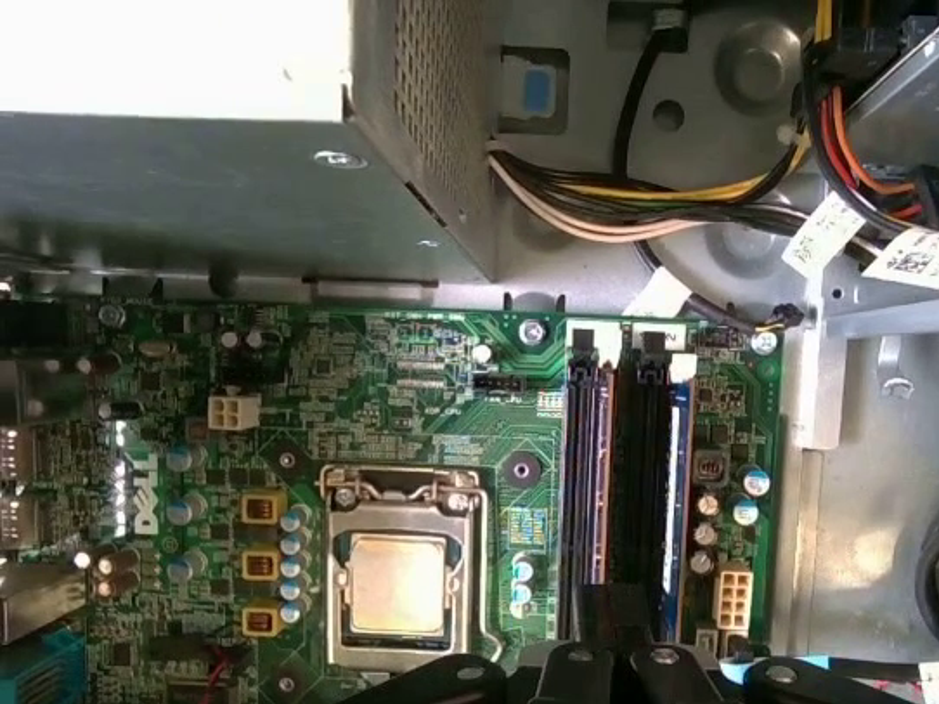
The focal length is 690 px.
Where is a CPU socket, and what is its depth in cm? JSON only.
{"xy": [406, 528], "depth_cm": 21.5}
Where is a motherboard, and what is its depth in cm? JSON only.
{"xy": [286, 507], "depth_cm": 21.9}
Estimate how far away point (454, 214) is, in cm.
13.9
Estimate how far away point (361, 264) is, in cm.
18.6
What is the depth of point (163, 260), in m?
0.200
